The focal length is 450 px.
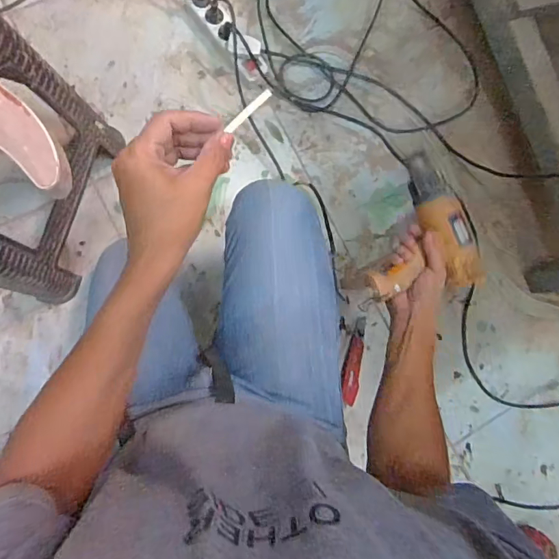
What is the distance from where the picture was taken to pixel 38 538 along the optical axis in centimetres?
29.4

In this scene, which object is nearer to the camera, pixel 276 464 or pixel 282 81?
pixel 276 464

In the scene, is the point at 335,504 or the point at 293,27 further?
the point at 293,27

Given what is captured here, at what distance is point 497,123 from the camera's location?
943 mm

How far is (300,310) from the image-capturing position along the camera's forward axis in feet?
1.95

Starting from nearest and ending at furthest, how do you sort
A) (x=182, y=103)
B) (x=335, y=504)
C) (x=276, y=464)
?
(x=335, y=504), (x=276, y=464), (x=182, y=103)

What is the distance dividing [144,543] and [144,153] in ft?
0.85

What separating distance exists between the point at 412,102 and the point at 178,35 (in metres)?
0.52

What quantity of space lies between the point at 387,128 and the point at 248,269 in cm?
53.9

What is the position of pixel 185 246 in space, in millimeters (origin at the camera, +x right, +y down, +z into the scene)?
(-77, -27, 365)

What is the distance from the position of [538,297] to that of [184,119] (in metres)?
0.87

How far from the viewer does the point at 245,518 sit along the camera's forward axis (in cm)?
30.7

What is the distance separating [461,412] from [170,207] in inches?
31.49

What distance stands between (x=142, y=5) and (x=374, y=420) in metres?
0.92

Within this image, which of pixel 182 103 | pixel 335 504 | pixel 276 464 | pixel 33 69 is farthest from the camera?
pixel 182 103

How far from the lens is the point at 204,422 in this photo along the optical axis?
49.6cm

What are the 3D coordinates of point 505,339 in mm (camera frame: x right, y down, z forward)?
(470, 124, 951)

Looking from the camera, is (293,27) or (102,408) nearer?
(102,408)

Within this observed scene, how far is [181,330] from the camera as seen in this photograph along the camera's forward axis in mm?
703

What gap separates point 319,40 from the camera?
37.26 inches

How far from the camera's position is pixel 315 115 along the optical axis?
94.8cm

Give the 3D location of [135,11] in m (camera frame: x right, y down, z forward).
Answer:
(-0.303, -0.561, 0.911)

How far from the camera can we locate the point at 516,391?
0.95m
